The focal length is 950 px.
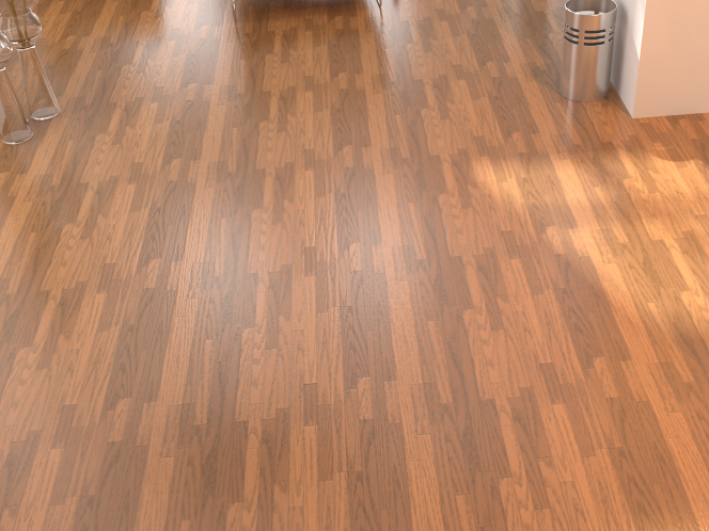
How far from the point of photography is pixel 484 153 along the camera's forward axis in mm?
4335

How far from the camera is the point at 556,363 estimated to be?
3.18m

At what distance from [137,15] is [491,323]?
144 inches

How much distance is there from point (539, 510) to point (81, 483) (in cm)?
138

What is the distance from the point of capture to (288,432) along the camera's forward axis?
301 cm

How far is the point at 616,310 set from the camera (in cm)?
337

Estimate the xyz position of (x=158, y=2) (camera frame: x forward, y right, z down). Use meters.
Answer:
(6.14, -1.25, -1.68)

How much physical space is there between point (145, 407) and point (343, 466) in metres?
0.72

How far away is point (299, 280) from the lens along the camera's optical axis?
3.65 m

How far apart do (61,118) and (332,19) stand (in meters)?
1.75

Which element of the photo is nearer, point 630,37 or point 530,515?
point 530,515

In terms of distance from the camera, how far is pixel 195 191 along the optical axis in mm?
4242

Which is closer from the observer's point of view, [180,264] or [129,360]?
[129,360]

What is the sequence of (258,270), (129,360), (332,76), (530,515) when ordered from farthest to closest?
(332,76) → (258,270) → (129,360) → (530,515)

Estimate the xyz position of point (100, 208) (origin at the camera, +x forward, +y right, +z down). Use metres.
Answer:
(4.18, -1.10, -0.25)

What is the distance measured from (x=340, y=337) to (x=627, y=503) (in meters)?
1.16

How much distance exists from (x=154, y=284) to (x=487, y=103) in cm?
197

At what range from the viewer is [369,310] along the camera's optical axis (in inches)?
137

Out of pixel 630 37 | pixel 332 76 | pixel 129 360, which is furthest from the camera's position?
pixel 332 76

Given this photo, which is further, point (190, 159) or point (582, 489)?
point (190, 159)

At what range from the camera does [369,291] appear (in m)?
3.57

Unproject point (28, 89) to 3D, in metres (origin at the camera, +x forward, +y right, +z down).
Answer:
(4.83, -1.63, -0.88)

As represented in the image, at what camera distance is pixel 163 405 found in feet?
10.4
